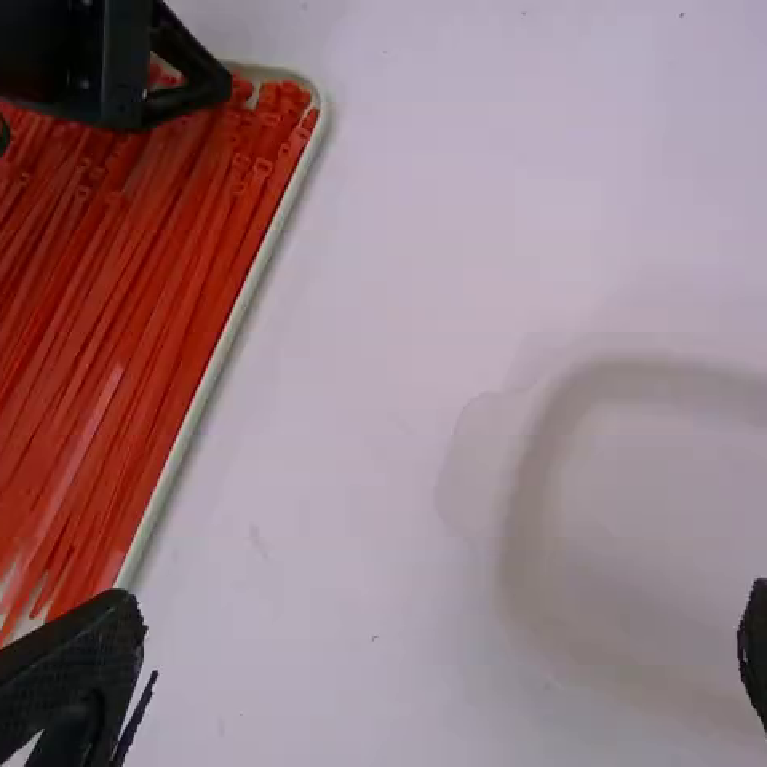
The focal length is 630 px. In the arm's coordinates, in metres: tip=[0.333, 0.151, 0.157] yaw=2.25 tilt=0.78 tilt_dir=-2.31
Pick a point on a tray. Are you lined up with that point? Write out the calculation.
Tray: at (166, 336)
Going straight down, the gripper lands at: (511, 606)
Offset right in the picture ≈ -0.175 m
Offset up in the picture ≈ 0.136 m
Picture right, in the arm's axes = (cos(yaw), sin(yaw)) = (cos(2.25), sin(2.25)) = (-0.628, 0.778)
Picture up, in the arm's axes = (-sin(yaw), cos(yaw)) = (-0.778, -0.628)
Move = offset right × picture right + offset up × picture up = -0.175 × (-0.628, 0.778) + 0.136 × (-0.778, -0.628) = (0.004, -0.222) m
Goal = tip + move = (0.333, 0.151) + (0.004, -0.222) = (0.337, -0.071) m
Length of the move = √(0.004² + (-0.222)²) = 0.222 m
Lined up (within 0.02 m)? 0.222 ≥ 0.02, so no
